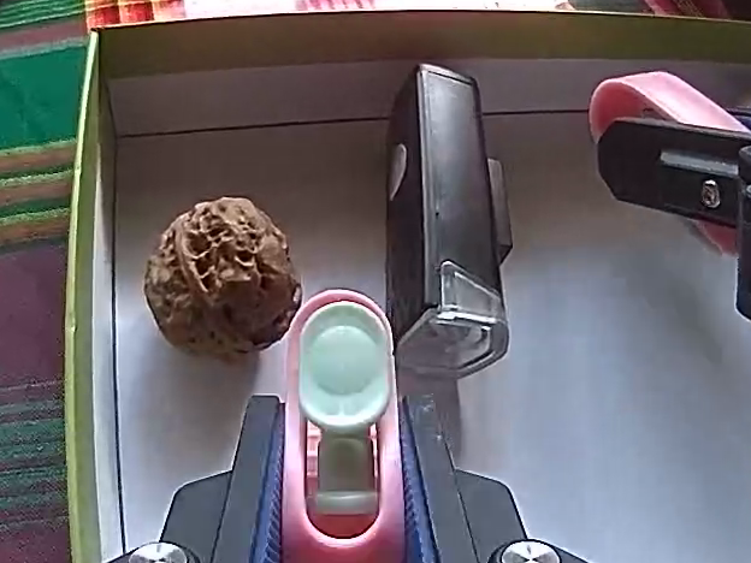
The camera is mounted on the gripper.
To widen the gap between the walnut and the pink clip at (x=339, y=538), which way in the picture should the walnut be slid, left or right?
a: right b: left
b: left
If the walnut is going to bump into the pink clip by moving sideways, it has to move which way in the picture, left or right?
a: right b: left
a: right
